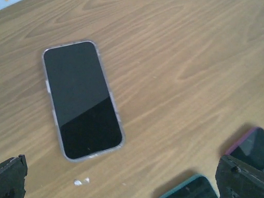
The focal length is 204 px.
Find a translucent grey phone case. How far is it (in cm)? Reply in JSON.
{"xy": [83, 99], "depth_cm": 25.3}
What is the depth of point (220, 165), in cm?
9.1
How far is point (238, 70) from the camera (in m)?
0.297
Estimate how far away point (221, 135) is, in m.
0.266
